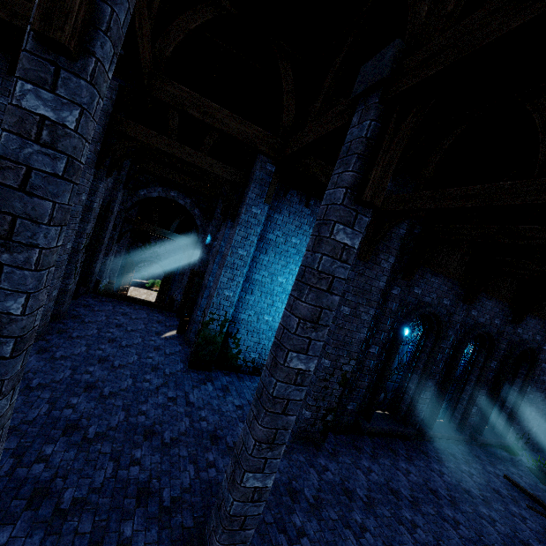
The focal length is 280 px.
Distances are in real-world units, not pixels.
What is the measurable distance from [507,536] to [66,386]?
11436 mm

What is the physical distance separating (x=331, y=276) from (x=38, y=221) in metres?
2.89

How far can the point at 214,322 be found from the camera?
9739mm

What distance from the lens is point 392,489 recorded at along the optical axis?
7.18 m

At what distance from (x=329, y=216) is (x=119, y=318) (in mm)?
11399

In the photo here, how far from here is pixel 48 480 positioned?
4482 mm

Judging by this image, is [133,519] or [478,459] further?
[478,459]

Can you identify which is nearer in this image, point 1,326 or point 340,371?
point 1,326

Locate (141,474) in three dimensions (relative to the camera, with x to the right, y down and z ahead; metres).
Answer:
(-2.42, 3.72, 5.14)

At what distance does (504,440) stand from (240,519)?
13.5 meters

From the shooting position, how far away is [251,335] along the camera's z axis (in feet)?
34.8

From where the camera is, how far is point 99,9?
7.40 ft

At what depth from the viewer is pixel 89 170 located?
26.2ft

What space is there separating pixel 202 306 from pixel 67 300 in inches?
185

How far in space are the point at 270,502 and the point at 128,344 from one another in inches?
276

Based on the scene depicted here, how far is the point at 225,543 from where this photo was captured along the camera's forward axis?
3.54m

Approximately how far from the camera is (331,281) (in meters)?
3.42

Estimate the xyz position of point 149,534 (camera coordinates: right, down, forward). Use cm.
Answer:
(-187, 397, 421)

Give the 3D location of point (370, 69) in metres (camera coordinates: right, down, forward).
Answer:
(1.18, -2.46, 3.46)

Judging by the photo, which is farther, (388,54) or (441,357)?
(441,357)

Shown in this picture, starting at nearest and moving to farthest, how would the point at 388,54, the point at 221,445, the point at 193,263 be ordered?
1. the point at 388,54
2. the point at 221,445
3. the point at 193,263

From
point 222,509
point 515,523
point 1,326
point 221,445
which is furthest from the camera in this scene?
point 515,523

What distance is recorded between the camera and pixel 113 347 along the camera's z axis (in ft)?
30.8
